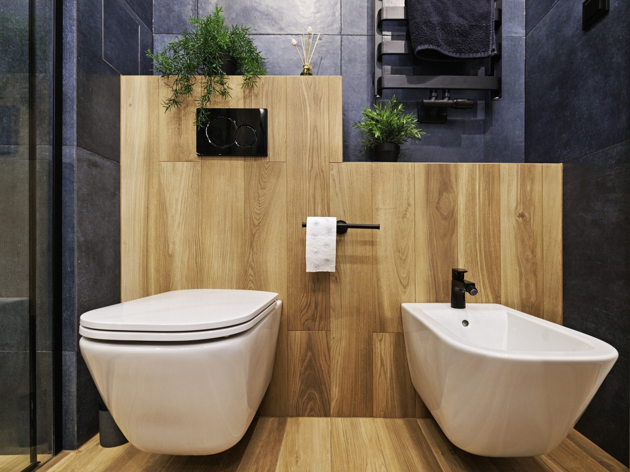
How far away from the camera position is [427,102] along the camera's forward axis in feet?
4.64

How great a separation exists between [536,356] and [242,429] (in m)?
0.74

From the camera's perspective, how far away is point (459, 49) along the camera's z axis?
1.38 metres

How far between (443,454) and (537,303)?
0.68 metres

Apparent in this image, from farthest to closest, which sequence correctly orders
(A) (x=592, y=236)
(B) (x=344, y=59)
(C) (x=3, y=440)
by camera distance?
1. (B) (x=344, y=59)
2. (A) (x=592, y=236)
3. (C) (x=3, y=440)

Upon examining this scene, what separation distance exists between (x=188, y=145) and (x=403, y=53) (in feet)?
3.34

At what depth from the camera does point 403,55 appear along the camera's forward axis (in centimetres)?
148

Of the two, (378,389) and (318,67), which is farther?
(318,67)

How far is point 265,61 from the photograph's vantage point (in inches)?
59.6

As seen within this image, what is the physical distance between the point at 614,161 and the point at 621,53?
33 centimetres

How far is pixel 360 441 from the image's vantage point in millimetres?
1101

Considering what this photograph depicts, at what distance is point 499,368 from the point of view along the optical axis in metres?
0.69

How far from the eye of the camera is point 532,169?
1.24 meters

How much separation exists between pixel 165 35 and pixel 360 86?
96 centimetres

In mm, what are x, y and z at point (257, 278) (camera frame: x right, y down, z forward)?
(-230, 169, 1275)

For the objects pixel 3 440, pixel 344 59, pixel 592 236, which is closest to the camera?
pixel 3 440

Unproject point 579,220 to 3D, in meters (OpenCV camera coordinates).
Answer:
(0.97, -0.06, 1.14)

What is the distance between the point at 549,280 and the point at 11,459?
6.13 feet

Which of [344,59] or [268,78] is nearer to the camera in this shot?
[268,78]

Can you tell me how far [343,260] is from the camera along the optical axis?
126 centimetres

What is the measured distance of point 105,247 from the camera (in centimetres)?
118

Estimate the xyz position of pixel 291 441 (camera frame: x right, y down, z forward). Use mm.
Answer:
(-82, 717, 1109)
